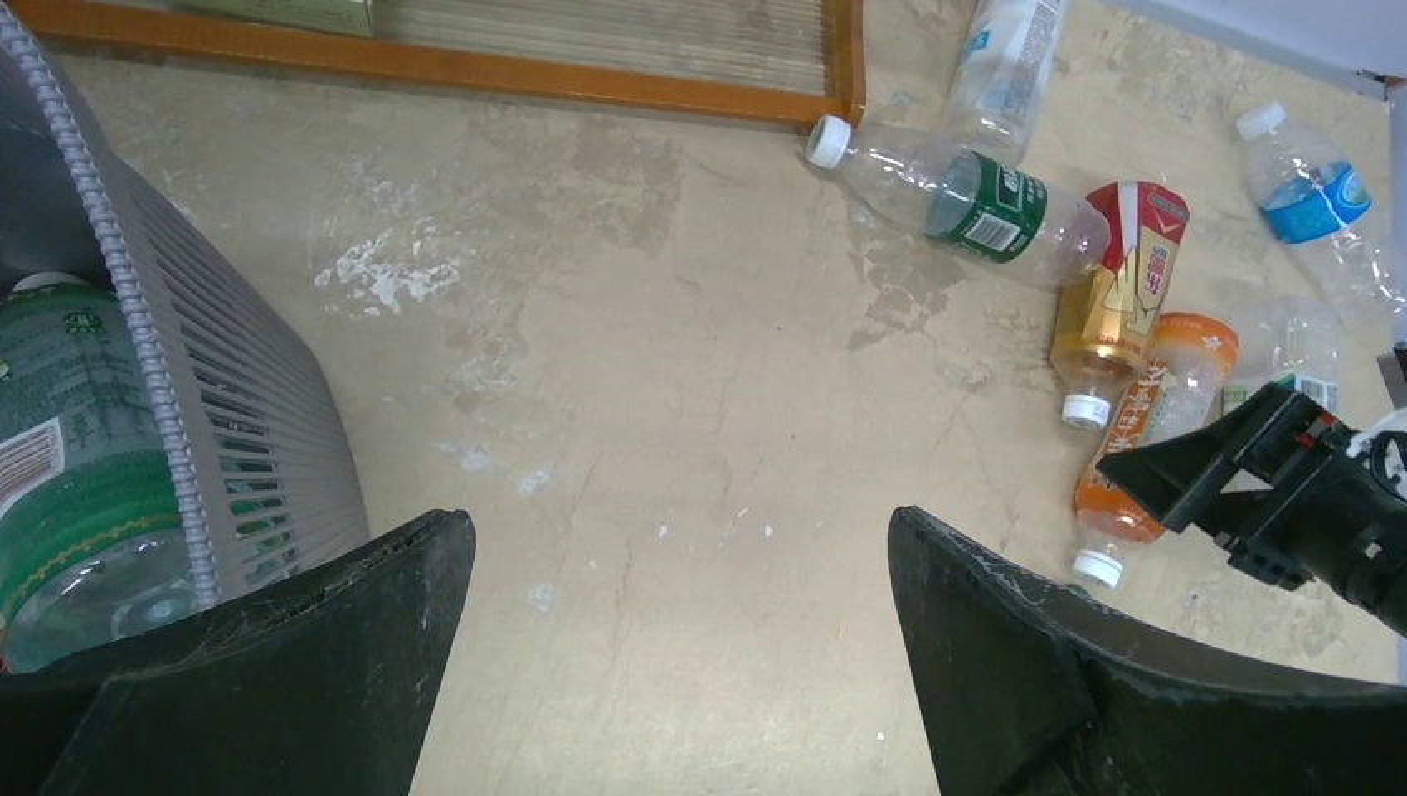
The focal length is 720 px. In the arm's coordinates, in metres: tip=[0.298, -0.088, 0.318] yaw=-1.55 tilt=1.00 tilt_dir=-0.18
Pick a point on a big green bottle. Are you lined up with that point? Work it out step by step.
Big green bottle: at (67, 481)
Where the gripper would land if lowered straight down: (548, 504)
Offset right in the picture ≈ -0.146 m
Offset up in the picture ≈ 0.009 m
Picture right, in the arm's axes = (cos(yaw), sin(yaw)) = (cos(-1.55), sin(-1.55)) = (0.021, -1.000)
Picture up, in the arm's axes = (-sin(yaw), cos(yaw)) = (1.000, 0.021)
Move = offset right * picture right + offset up * picture up = -0.146 * (0.021, -1.000) + 0.009 * (1.000, 0.021) = (0.006, 0.146) m
Goal = tip + move = (0.298, -0.088) + (0.006, 0.146) = (0.304, 0.058) m
Distance to move = sqrt(0.006^2 + 0.146^2) = 0.146 m
Lined up (within 0.02 m)? 0.146 >= 0.02, so no
